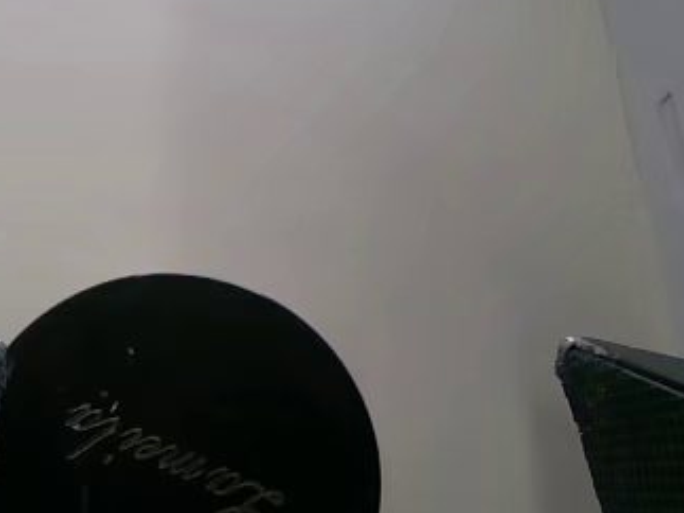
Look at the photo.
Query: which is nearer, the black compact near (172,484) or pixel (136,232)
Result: the black compact near (172,484)
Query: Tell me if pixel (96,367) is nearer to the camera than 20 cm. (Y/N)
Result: Y
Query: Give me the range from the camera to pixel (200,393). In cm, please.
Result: ~10.0 cm
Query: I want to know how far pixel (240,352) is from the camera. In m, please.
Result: ~0.104 m
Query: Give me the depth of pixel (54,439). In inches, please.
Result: ~3.8 in
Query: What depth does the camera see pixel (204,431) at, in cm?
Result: ~9.8 cm
